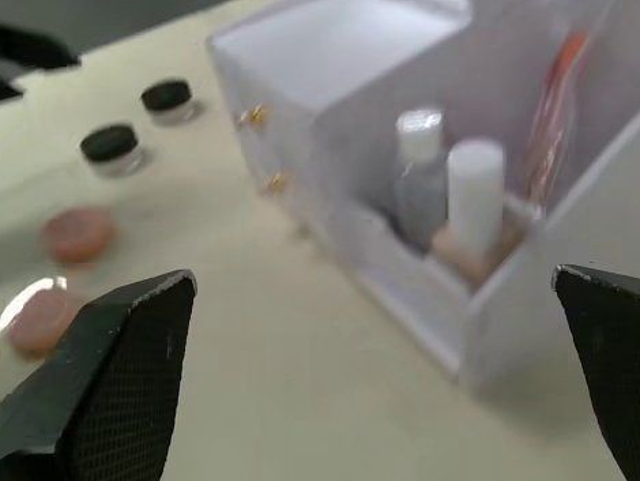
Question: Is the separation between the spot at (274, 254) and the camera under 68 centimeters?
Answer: Yes

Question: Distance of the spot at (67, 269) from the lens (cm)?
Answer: 41.2 centimeters

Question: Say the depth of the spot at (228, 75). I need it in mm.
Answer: 385 millimeters

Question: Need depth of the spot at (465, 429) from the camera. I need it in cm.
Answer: 26.0 centimeters

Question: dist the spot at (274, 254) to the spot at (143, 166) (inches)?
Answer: 7.7 inches

